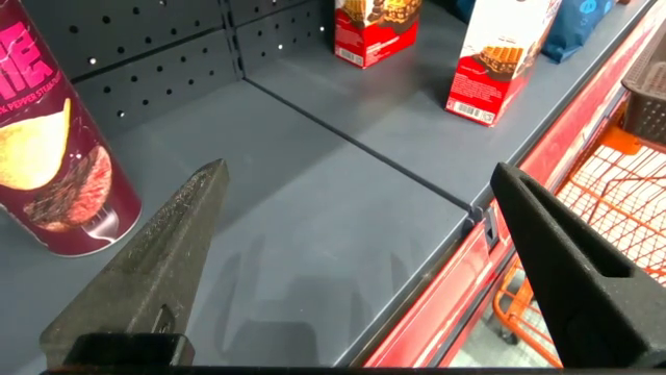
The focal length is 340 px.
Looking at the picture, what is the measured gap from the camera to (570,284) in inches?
3.32

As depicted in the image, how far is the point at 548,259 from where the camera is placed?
0.093m

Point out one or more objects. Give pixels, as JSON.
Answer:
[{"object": "grey shelf", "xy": [311, 208]}]

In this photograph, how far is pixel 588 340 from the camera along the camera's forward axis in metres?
0.078

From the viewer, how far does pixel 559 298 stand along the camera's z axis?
88mm
